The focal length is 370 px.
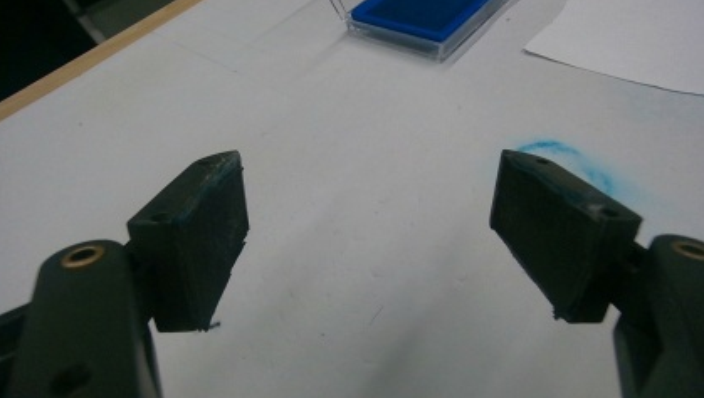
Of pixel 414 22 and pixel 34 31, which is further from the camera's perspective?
pixel 34 31

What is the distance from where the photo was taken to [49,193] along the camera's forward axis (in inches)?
9.59

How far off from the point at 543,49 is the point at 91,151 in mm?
319

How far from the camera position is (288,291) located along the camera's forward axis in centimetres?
16.7

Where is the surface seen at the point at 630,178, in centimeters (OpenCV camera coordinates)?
(12.8, -0.9, 16.6)

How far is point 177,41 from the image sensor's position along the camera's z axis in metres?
0.346

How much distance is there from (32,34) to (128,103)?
1477mm

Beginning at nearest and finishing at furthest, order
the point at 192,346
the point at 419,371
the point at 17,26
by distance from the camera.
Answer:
the point at 419,371, the point at 192,346, the point at 17,26

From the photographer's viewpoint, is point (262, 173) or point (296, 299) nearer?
point (296, 299)

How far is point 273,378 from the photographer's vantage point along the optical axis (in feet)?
0.477

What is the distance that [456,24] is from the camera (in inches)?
9.52

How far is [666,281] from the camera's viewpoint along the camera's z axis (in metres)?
0.063

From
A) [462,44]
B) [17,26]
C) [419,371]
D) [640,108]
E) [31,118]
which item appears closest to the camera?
[419,371]

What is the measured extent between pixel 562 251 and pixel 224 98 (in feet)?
0.825

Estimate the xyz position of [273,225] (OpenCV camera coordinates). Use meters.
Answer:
(-0.041, 0.014, 0.191)

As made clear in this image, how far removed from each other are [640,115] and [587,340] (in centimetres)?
12.6

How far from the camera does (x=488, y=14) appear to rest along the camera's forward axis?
0.260 meters

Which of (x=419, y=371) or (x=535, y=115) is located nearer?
(x=419, y=371)

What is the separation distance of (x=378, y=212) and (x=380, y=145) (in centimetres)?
4.6

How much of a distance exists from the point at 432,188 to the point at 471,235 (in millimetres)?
32

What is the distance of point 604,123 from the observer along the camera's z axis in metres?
0.188

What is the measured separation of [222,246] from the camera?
0.307 ft

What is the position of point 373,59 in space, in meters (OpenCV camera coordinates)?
(0.016, -0.100, 0.262)
